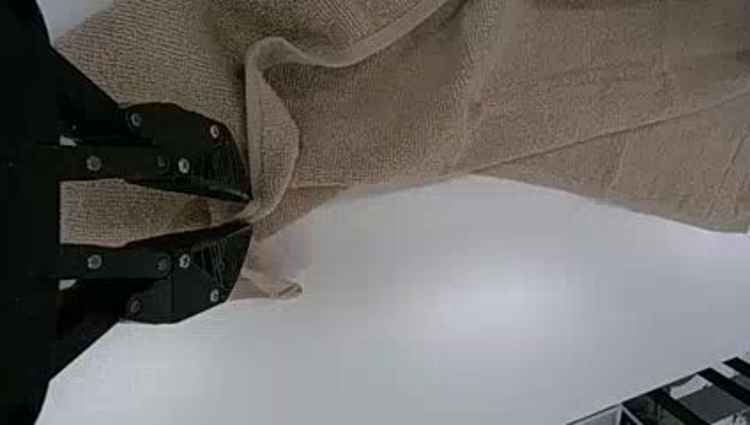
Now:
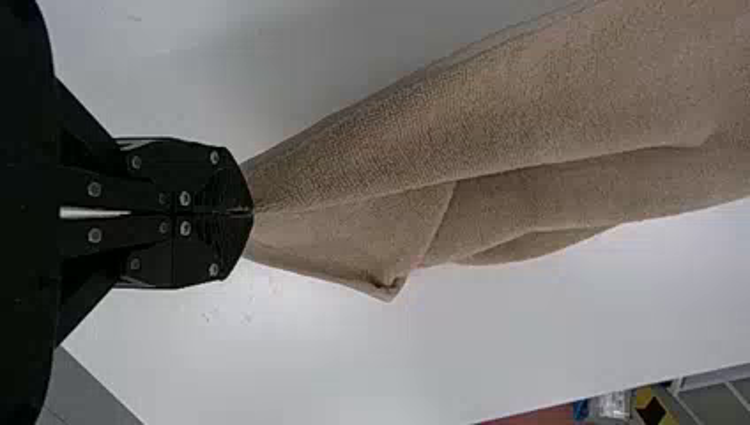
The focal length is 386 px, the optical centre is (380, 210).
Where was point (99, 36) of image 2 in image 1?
out of view
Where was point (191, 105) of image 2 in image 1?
out of view
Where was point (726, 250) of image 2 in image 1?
[354, 322]
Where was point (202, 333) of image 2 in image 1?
out of view
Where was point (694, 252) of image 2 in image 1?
[312, 324]
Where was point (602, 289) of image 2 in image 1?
[190, 380]
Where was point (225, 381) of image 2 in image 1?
out of view
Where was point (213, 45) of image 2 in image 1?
out of view
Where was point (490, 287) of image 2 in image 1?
out of view
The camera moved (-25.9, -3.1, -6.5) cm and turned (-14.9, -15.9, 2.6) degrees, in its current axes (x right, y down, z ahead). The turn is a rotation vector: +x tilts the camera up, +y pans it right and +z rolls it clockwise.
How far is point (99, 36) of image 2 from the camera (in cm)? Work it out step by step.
In image 1: out of view, so can't triangulate
Estimated depth ≈ 22.3 cm
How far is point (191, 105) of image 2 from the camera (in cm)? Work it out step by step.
In image 1: out of view, so can't triangulate
Estimated depth ≈ 24.8 cm
